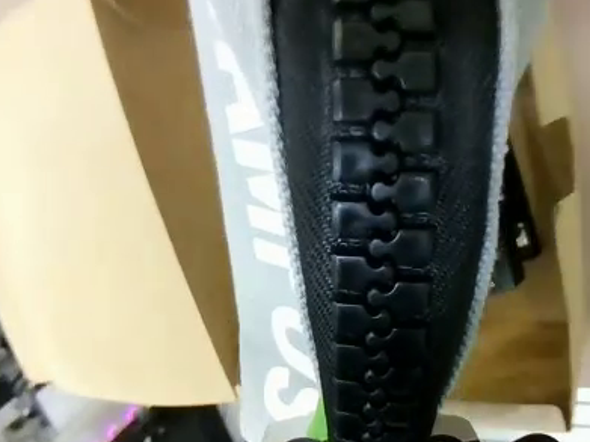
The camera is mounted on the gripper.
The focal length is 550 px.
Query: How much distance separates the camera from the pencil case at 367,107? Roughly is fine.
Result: Roughly 6 centimetres.
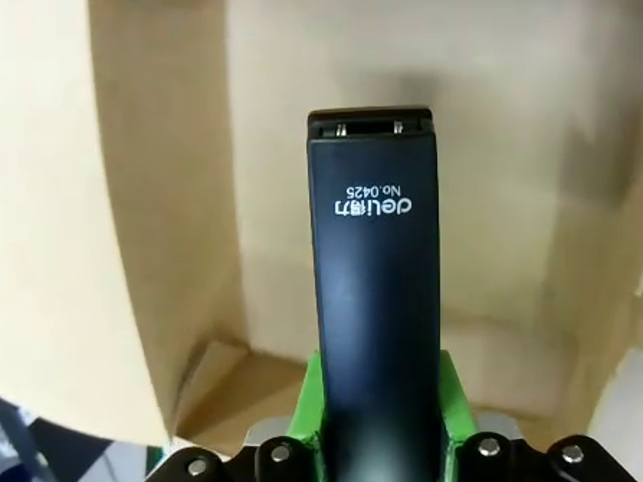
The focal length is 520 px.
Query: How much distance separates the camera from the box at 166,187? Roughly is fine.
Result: Roughly 22 centimetres.
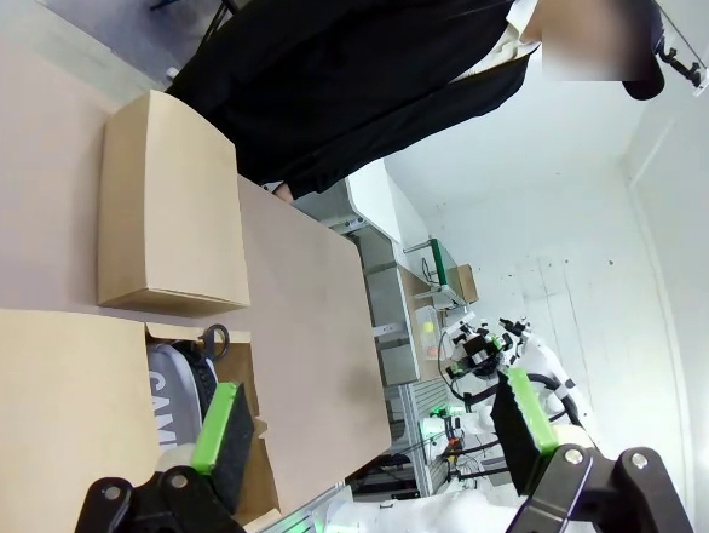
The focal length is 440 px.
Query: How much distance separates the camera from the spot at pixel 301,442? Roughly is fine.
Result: Roughly 75 centimetres.
